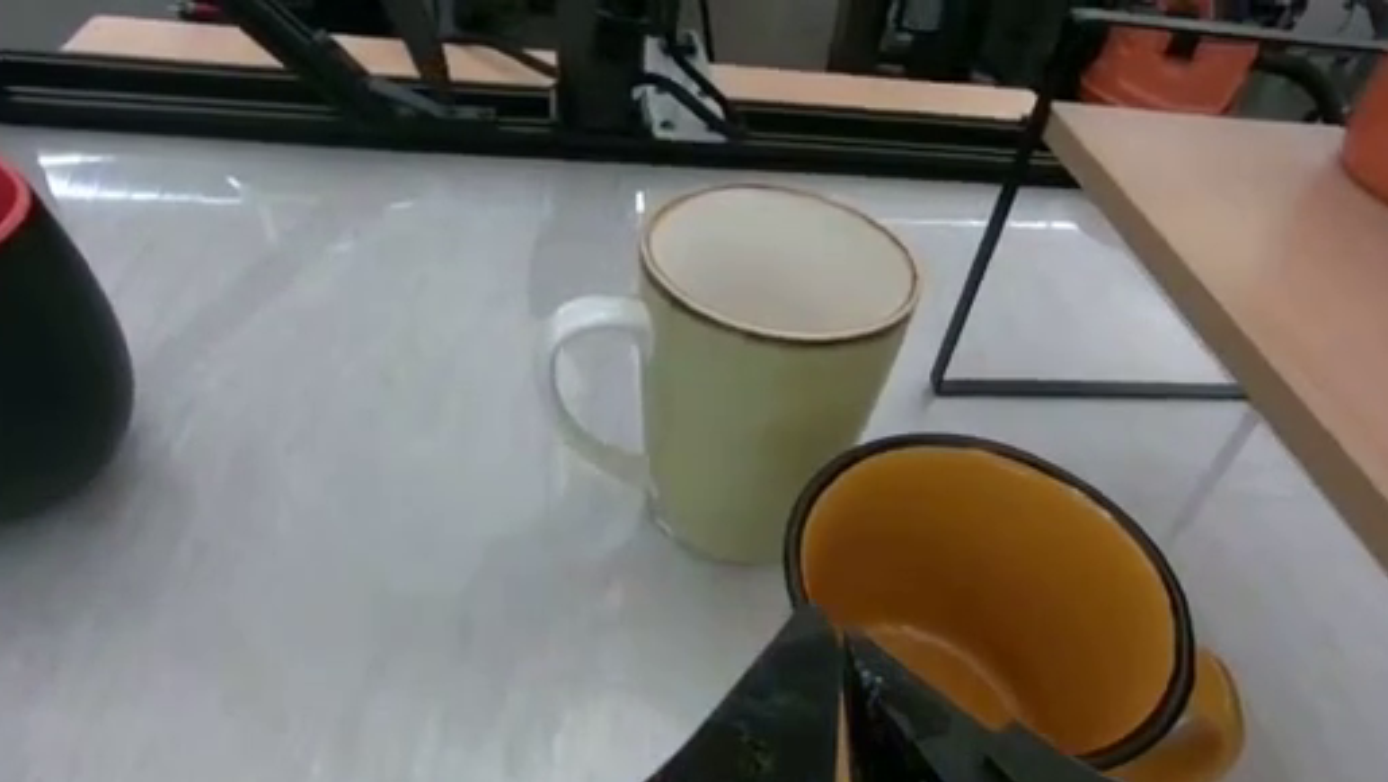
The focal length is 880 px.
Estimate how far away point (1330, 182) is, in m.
0.32
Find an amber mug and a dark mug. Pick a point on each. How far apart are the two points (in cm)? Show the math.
Amber mug: pixel (960, 551), depth ≈ 29.2 cm
Dark mug: pixel (1, 359), depth ≈ 26.8 cm
Difference across the image ≈ 30.9 cm
Depth difference = 29.2 − 26.8 = 2.4 cm
Total distance = √(difference across the image² + depth difference²) = √(30.9² + 2.4²) = 31.0 cm
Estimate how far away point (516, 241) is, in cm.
48.8
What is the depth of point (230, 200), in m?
0.48
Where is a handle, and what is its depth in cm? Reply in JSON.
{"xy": [588, 314], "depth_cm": 27.7}
